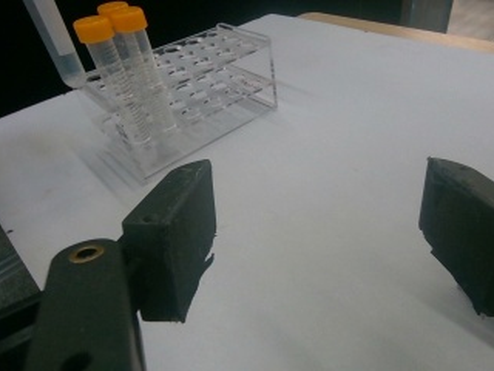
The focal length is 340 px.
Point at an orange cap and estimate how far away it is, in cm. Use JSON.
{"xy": [93, 27], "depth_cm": 20.6}
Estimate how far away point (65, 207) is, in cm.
26.4
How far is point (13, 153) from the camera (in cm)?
32.8
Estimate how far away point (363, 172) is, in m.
0.27
